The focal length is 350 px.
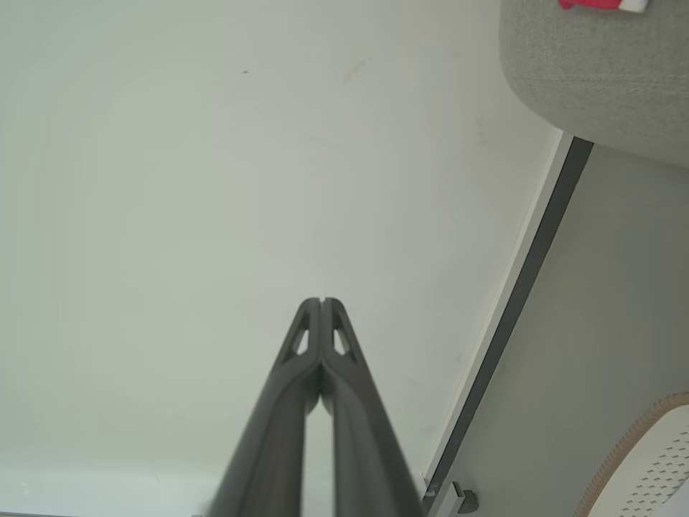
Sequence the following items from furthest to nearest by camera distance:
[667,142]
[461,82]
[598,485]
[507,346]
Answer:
[507,346]
[461,82]
[598,485]
[667,142]

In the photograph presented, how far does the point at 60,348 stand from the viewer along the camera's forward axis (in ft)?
2.347

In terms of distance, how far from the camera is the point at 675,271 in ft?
1.551

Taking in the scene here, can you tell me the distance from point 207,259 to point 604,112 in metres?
0.611

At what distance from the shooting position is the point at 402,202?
0.645 metres

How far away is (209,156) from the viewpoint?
58.0cm

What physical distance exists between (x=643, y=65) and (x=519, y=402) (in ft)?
2.378

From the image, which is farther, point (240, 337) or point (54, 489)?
point (54, 489)

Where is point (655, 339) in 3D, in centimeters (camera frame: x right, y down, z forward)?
(43.6, 11.3, 48.5)

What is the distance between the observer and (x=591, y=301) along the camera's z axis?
60.2cm

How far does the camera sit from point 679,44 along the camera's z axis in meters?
0.172

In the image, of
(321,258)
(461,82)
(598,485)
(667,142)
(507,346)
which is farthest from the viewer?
(507,346)

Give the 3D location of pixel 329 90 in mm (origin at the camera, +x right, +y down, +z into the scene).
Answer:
(-25, -259, 556)

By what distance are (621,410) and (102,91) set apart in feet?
3.052

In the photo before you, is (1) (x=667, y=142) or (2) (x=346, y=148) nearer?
(1) (x=667, y=142)

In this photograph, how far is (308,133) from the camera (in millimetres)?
581

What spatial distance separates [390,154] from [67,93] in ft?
1.689

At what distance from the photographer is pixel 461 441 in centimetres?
95.0

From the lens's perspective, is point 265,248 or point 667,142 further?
point 265,248

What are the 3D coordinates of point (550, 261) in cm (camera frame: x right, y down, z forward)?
(40.8, 0.5, 70.8)

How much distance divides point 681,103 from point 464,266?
0.542 meters

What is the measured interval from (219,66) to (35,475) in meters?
1.215

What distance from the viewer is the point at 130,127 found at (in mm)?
549
